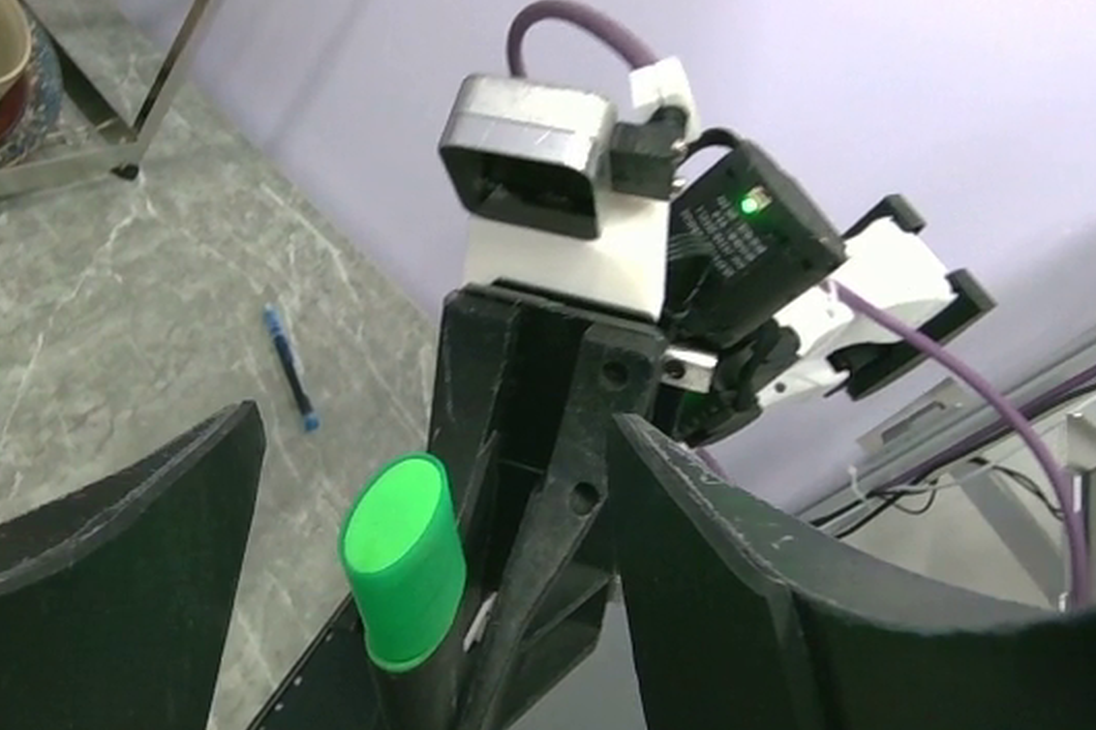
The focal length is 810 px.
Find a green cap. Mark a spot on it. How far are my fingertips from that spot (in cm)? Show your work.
Where the fingertips would meet: pixel (434, 428), depth ≈ 14.9 cm
Green cap: pixel (402, 555), depth ≈ 13.8 cm
Ahead = object depth − fingertip depth = 13.8 − 14.9 = -1.1 cm
Right of the fingertips ≈ -0.5 cm
Down from the fingertips ≈ 2.0 cm
Total distance = √(ahead² + right² + down²) = √((-1.1)² + (-0.5)² + 2.0²) = 2.3 cm
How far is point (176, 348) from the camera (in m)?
0.590
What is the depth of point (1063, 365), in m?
0.661
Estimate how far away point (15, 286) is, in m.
0.535
